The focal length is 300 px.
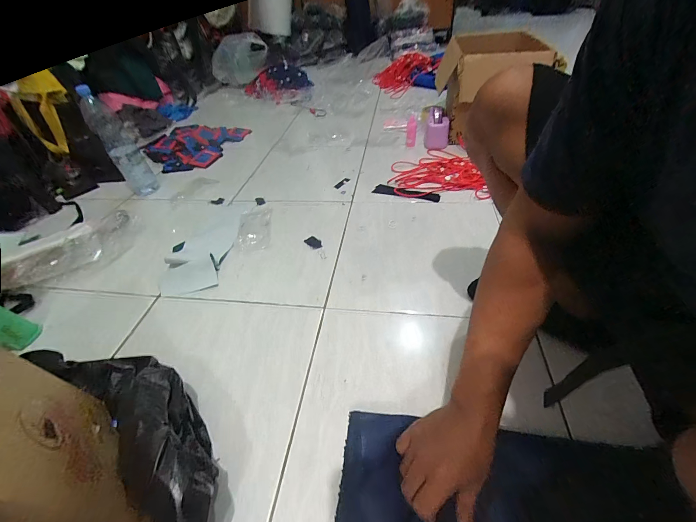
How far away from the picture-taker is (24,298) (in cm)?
69.4

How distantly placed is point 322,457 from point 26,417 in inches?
13.41

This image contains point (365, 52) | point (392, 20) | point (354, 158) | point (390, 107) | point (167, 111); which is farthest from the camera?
point (392, 20)

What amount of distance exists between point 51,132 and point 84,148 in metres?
0.097

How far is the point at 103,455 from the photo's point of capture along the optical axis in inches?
14.68

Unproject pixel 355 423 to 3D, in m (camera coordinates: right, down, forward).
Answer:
(0.011, 0.238, 0.433)

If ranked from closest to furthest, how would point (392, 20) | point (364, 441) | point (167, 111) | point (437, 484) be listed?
point (437, 484)
point (364, 441)
point (167, 111)
point (392, 20)

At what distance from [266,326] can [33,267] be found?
61.5 cm

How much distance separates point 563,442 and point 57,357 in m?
0.791

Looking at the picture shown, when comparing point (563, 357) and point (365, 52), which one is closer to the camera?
point (563, 357)

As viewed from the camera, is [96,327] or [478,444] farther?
[96,327]

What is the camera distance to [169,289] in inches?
27.36

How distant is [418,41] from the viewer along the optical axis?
2206 millimetres

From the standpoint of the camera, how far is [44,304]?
68.9cm

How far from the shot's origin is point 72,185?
3.531ft

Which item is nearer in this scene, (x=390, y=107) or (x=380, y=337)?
(x=380, y=337)

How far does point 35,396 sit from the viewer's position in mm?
340

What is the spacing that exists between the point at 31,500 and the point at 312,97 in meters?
1.859

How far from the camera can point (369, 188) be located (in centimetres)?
93.9

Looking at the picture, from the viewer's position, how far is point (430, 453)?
0.324 meters

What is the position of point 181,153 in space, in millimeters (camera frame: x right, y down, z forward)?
(-636, -412, 1133)

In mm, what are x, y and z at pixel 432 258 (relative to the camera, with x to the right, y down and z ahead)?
(199, -5, 698)

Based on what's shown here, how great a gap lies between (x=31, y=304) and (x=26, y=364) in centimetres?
45.4
